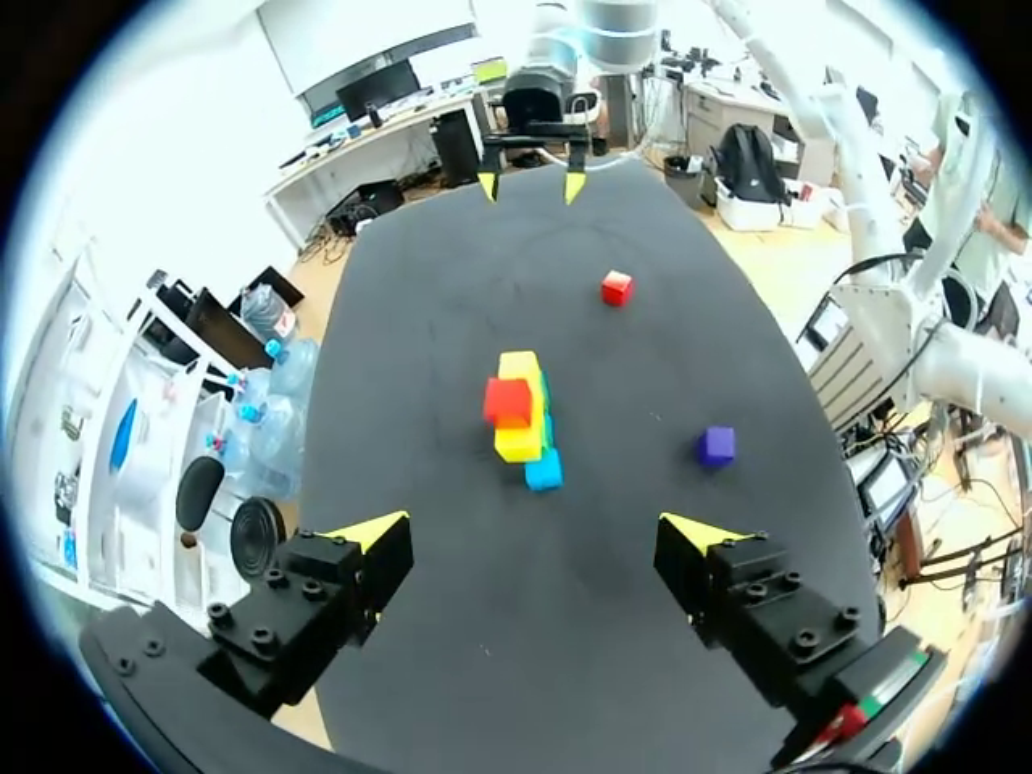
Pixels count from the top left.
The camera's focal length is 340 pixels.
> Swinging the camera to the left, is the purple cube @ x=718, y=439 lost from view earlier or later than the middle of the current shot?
Earlier.
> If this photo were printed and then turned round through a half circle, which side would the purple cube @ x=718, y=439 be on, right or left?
Left.
